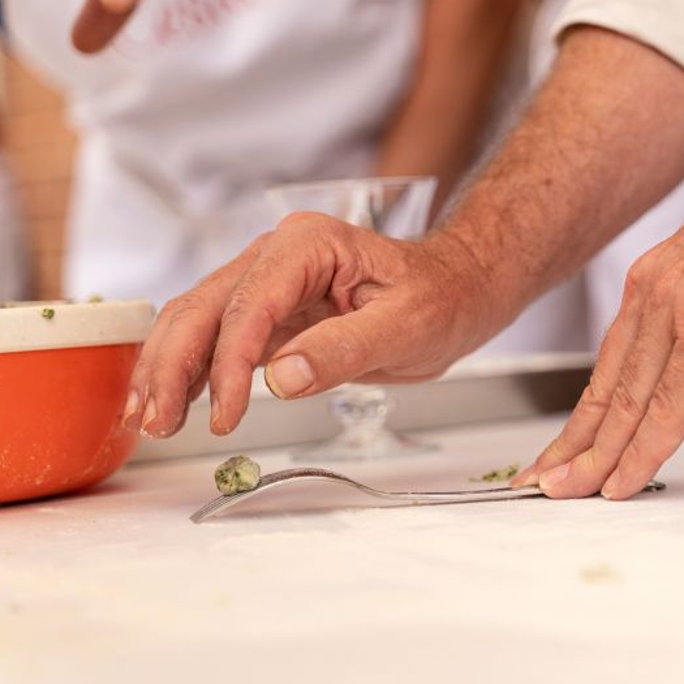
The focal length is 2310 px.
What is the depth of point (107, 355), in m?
0.98
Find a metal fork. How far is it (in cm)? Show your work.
Location: (370, 490)
Endpoints: (190, 517), (663, 486)
Apparent size = sqrt((663 - 190)^2 + (517 - 486)^2) = 474 px
Real size: about 18.7 cm
Distance = focal length * real size / apparent size = 2310 * 18.7 / 474 = 91.1 cm
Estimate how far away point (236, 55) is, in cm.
173.6
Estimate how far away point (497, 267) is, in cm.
106.5
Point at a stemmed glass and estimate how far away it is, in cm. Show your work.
Location: (390, 222)
Endpoints: (361, 459), (364, 180)
Apparent size = sqrt((364 - 361)^2 + (459 - 180)^2) = 279 px
Real size: about 13.7 cm
Distance = focal length * real size / apparent size = 2310 * 13.7 / 279 = 113.4 cm
